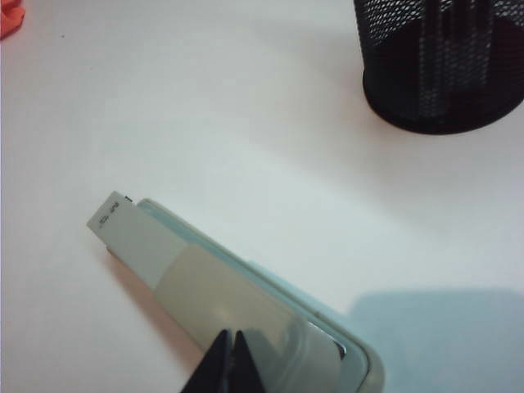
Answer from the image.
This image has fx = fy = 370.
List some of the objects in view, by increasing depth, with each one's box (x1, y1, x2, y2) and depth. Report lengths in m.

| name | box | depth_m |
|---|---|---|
| black mesh pen holder | [355, 0, 524, 134] | 0.160 |
| orange object | [0, 0, 25, 38] | 0.418 |

